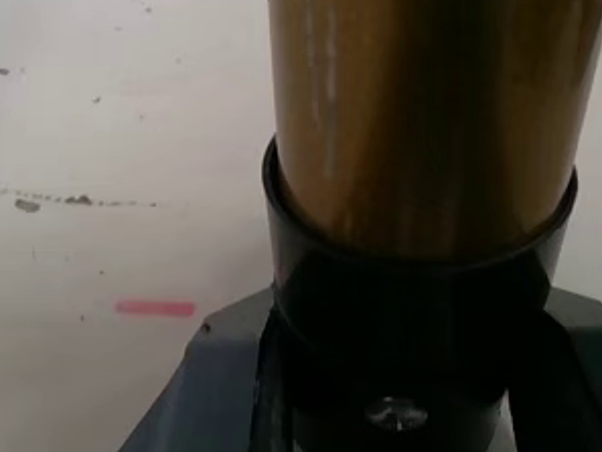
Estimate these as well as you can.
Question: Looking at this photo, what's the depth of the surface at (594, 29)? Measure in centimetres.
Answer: 6.2cm

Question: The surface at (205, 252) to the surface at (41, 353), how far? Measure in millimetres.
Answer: 26mm

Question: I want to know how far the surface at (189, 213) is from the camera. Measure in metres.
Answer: 0.121m

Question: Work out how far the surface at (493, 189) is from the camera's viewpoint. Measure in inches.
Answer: 2.6in

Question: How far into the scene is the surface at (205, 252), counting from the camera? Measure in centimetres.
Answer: 11.6cm

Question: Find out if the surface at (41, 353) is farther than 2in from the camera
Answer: yes

